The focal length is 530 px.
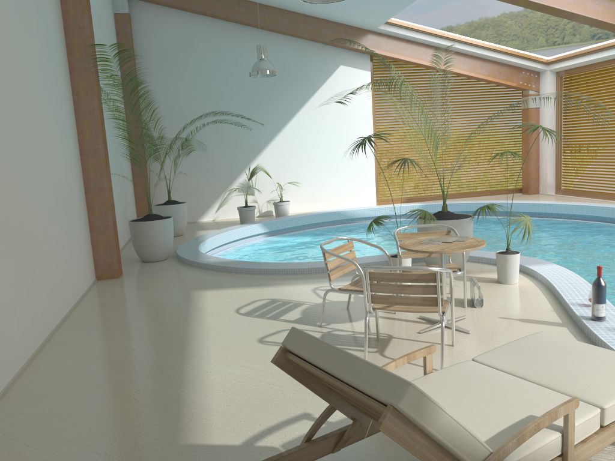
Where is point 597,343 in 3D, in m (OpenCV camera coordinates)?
(2.12, 0.82, 3.89)

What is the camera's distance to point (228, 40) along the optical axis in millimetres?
12061

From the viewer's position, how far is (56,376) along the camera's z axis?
4.00 m

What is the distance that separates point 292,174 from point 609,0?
715 cm

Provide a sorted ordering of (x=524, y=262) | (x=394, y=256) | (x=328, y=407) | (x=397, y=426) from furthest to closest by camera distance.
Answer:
(x=524, y=262)
(x=394, y=256)
(x=328, y=407)
(x=397, y=426)

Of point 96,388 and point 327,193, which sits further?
point 327,193

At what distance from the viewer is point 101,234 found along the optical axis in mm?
7030

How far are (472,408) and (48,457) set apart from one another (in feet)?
7.42

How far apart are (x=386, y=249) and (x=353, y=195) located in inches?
161

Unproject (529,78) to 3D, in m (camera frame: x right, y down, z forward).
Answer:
(5.53, -3.79, 13.27)

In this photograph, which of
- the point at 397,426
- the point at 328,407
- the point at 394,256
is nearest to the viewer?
the point at 397,426

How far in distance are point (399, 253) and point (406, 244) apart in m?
0.51

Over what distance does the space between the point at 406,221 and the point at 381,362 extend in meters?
8.72

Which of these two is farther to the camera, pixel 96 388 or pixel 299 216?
pixel 299 216

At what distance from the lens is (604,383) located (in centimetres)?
240

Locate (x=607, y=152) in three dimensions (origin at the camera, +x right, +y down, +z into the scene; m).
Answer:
(6.74, -1.75, 11.97)

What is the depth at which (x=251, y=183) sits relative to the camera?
12609 millimetres

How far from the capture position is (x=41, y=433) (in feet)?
10.4

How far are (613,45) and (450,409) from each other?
1115cm

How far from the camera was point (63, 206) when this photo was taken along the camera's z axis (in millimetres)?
5811

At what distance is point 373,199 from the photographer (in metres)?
13.3

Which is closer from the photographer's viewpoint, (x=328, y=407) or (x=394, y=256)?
(x=328, y=407)

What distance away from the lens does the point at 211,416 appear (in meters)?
3.23
